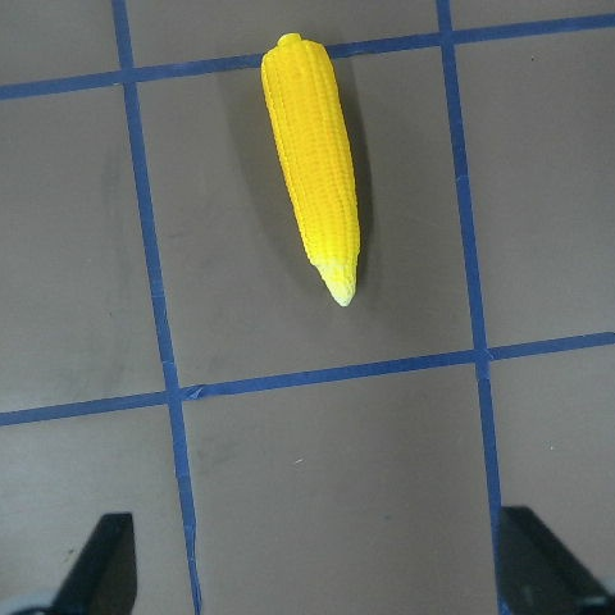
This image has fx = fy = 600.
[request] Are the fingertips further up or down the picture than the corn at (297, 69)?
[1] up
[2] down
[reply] 2
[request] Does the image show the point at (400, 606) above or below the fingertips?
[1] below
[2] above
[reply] 1
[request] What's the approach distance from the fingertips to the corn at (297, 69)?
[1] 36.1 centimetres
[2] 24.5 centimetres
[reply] 2
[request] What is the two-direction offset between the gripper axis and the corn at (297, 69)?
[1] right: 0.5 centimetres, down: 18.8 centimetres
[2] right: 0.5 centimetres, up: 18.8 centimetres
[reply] 2
